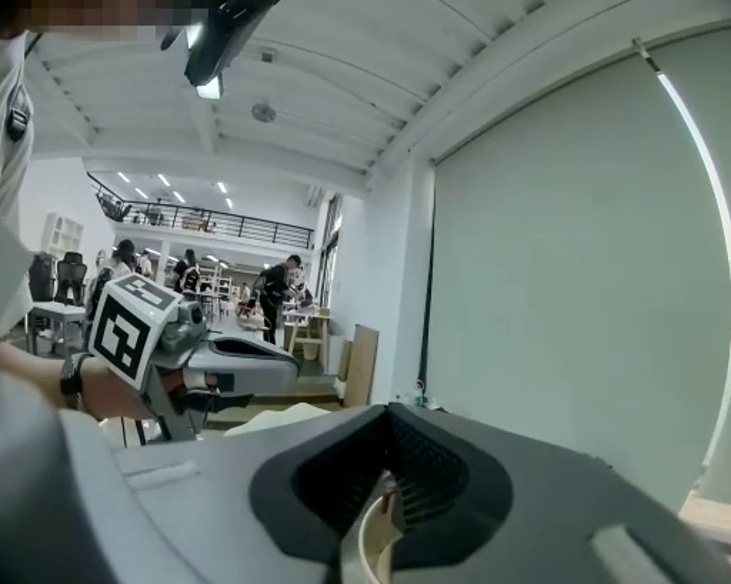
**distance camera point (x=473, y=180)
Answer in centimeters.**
around 132.3 centimeters

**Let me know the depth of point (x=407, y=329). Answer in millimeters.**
around 1636 millimeters

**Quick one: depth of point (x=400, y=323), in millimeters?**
around 1622 millimeters

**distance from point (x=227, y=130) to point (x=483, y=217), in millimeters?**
around 2672 millimeters

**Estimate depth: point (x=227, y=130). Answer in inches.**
around 73.6 inches

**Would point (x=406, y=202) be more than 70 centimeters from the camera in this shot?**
yes

